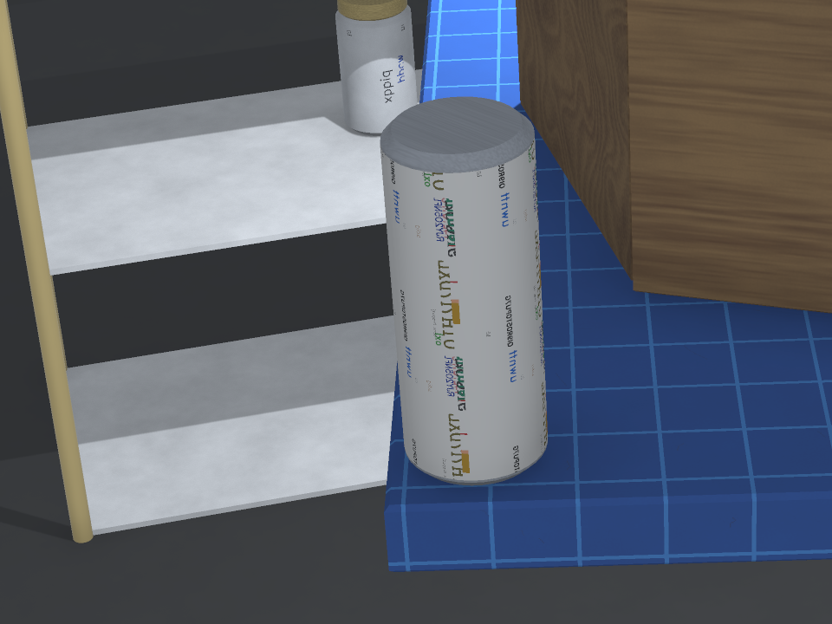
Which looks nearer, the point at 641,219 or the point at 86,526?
the point at 641,219

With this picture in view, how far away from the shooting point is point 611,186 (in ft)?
3.191

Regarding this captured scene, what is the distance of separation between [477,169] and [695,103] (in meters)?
0.156

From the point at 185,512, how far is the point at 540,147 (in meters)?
1.087

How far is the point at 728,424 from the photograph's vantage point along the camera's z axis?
0.868 m

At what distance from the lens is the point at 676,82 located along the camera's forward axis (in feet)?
2.950

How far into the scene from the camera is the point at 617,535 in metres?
0.838

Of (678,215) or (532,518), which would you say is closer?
(532,518)

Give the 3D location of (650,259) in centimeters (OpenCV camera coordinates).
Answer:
(9.5, -2.1, 94.3)

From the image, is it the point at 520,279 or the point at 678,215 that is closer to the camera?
the point at 520,279

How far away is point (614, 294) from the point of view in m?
0.957

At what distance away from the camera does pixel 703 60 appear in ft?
2.922

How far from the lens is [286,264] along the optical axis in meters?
2.499

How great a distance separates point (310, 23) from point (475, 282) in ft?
7.541

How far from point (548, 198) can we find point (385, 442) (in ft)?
3.806

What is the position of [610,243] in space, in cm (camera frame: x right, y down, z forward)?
(8.3, -2.9, 99.0)

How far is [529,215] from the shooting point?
0.800m

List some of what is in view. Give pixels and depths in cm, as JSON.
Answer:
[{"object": "can", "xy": [466, 288], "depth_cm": 79.8}]
